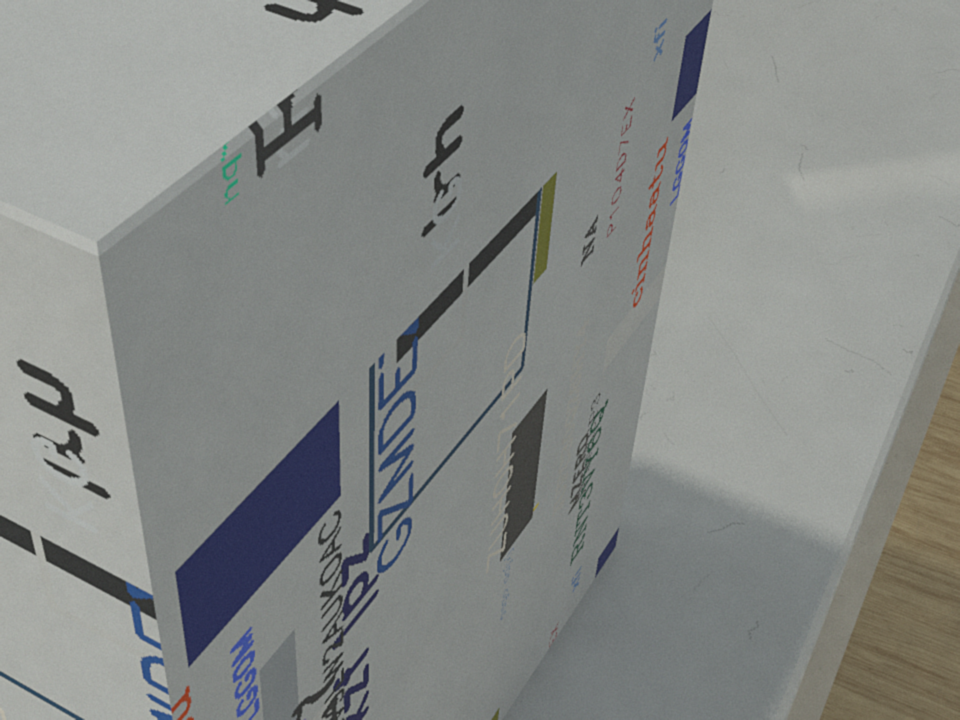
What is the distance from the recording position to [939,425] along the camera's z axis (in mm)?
1461

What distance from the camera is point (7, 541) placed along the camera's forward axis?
17.1 cm

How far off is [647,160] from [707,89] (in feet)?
0.959

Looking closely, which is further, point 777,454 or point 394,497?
point 777,454

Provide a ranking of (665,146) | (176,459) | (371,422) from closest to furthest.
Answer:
(176,459) → (371,422) → (665,146)

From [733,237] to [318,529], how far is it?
0.309 meters

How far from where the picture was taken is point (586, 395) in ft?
0.960

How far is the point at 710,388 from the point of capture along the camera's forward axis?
1.386 ft

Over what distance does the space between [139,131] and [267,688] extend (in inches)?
3.56

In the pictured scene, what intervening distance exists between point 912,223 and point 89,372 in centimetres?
39.9

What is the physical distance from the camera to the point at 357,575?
0.215 metres

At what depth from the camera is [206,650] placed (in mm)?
178

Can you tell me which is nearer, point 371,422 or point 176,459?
point 176,459

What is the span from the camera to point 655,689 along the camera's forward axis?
343 mm

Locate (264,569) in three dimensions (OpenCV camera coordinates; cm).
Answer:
(-2.8, 2.7, 18.5)

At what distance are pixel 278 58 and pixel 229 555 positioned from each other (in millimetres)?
61

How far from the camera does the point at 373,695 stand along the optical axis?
24.3 cm

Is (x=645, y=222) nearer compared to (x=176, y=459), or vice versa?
(x=176, y=459)

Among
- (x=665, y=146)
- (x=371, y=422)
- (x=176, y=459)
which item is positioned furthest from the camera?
(x=665, y=146)

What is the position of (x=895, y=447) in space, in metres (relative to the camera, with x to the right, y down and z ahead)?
(0.246, 0.052, 0.844)

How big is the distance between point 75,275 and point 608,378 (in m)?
0.184

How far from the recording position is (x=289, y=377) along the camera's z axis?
6.72 inches

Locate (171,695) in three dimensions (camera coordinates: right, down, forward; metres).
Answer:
(-0.038, 0.041, 0.174)
